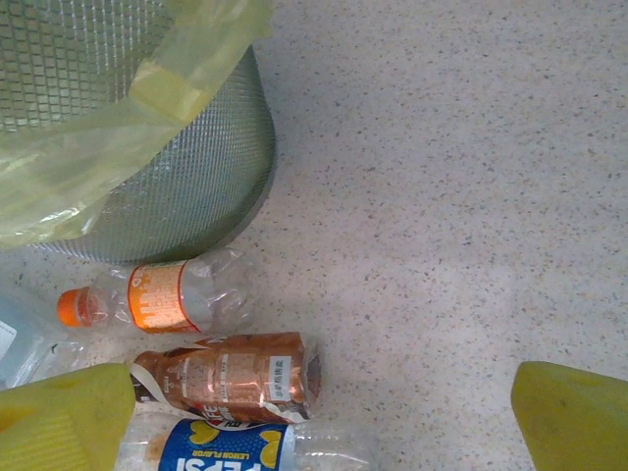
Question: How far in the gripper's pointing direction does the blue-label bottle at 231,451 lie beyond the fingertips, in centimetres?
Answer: 8.6 cm.

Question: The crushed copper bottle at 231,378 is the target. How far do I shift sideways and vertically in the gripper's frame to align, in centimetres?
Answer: Left: 5.6 cm, down: 11.7 cm.

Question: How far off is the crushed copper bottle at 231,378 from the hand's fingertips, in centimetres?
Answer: 17.2 cm.

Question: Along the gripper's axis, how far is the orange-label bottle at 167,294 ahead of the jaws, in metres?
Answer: 0.153 m.

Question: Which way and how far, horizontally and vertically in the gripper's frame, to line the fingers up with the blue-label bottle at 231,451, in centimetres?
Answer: Left: 5.4 cm, down: 15.2 cm.

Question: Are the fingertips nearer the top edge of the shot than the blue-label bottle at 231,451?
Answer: Yes.

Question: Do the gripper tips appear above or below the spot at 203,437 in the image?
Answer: Above.

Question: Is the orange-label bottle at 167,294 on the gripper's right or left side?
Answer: Left.

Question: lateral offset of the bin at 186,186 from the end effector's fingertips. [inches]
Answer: Left: 3.0 in.

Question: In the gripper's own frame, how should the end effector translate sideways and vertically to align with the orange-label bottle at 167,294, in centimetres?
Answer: Left: 10.5 cm, down: 8.0 cm.

